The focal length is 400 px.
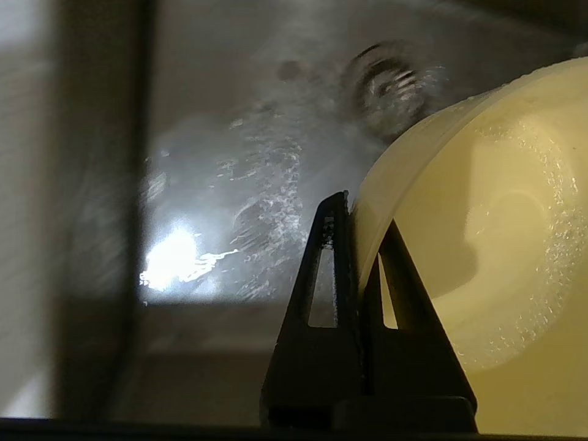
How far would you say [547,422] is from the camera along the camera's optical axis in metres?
0.133

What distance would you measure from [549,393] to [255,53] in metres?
0.347

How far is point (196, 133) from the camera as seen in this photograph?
1.228 feet

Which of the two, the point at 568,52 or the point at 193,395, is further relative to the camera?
the point at 568,52

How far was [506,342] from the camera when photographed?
0.156 meters

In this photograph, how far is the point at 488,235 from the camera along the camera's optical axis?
0.157 m

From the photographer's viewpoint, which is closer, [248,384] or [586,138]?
[586,138]

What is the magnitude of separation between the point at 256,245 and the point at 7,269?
23.5cm

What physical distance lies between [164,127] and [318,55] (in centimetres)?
16.4

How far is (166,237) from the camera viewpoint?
38.2 cm

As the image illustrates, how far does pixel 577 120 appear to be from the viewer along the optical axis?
13.1cm

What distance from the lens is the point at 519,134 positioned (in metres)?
0.143

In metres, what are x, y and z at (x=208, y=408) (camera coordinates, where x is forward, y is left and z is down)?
(0.357, 0.077, 0.171)

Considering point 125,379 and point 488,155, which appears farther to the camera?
point 125,379

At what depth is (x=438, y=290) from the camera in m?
0.159

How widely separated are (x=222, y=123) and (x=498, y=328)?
30.0cm

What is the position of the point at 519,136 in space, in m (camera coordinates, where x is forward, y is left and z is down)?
(0.143, -0.083, -0.031)

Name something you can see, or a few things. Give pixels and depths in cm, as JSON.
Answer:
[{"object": "yellow bowl", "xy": [535, 245], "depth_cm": 15.9}]
